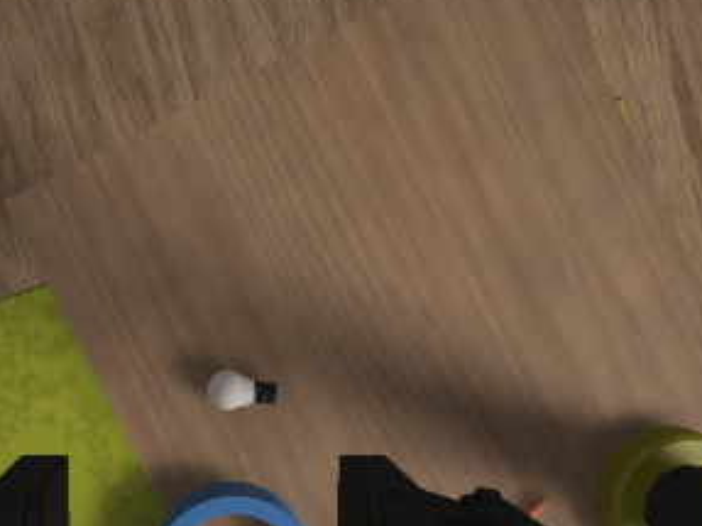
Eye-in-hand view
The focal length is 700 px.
1. what depth is the bulb at (240, 390) at
I need it in centimeters.
40.4 cm
2. From where this photo was taken, how far away is pixel (214, 456) (centimeters)?
42.3 cm
3. does pixel (326, 250) exceed 19 cm in distance from the camera
Yes or no?
yes
